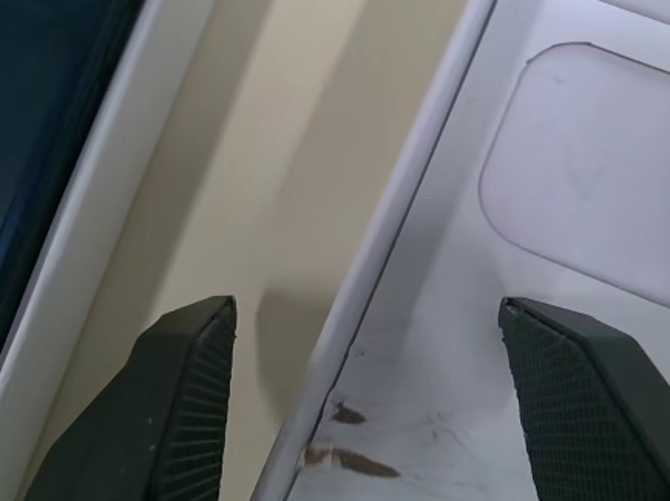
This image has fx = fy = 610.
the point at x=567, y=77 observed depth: 0.118 metres
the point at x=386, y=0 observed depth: 0.122 metres
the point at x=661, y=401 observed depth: 0.067 metres
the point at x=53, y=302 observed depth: 0.101 metres
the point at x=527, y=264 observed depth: 0.115 metres
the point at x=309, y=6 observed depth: 0.124 metres
